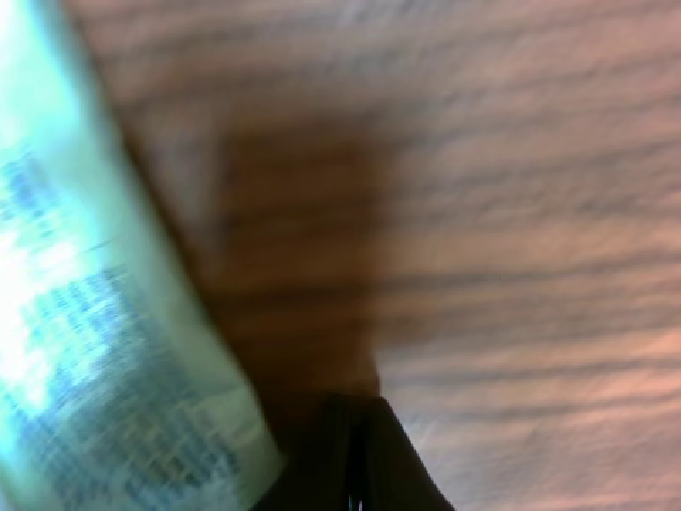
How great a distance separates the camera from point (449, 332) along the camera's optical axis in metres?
0.094

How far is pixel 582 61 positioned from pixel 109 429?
0.371 ft

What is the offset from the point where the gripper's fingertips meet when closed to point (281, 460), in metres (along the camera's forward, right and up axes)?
(0.002, -0.014, -0.009)

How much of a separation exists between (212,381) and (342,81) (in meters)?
0.061

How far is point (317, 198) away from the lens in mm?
85

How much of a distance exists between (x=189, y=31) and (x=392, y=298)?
0.196 ft

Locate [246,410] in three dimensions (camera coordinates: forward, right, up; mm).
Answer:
(93, -19, -31)

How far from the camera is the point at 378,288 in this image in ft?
0.297

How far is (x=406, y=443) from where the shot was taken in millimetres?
72

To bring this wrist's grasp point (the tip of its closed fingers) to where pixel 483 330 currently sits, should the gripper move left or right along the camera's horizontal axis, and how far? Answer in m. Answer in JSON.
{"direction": "right", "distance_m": 0.028}

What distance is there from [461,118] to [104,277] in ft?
0.232

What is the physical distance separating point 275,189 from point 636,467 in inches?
4.16

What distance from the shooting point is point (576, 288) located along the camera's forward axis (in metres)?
0.094

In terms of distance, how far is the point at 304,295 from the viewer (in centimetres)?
9.0

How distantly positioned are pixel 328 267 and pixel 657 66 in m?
0.073

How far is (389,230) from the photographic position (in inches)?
3.46

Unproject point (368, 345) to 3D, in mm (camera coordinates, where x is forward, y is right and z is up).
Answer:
(94, 6, -18)

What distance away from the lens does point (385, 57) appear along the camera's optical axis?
0.264 feet

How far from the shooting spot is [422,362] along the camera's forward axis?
0.313ft

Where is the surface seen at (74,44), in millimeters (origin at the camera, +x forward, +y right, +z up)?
(76, -43, 34)

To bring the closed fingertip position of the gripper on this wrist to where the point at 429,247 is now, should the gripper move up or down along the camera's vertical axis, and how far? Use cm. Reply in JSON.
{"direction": "up", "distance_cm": 3.5}

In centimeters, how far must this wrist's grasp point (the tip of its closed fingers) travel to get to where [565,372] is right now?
4.8

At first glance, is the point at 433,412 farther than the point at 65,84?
Yes
